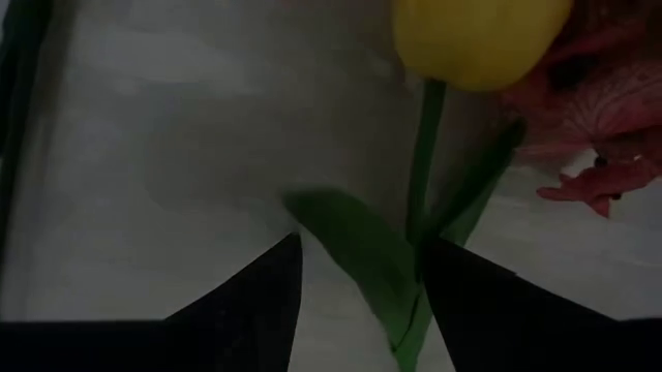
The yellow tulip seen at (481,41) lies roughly 0.068 m from the fingertips.
